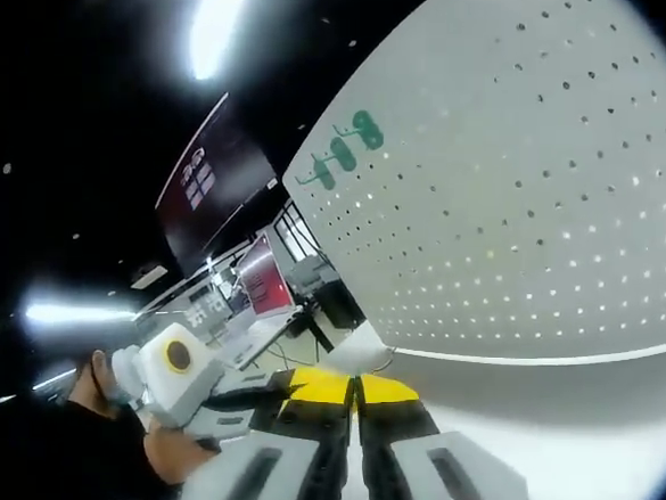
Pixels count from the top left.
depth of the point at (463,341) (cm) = 26.0
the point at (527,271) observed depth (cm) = 16.0
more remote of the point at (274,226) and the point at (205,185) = point at (274,226)
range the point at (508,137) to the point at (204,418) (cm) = 30.4
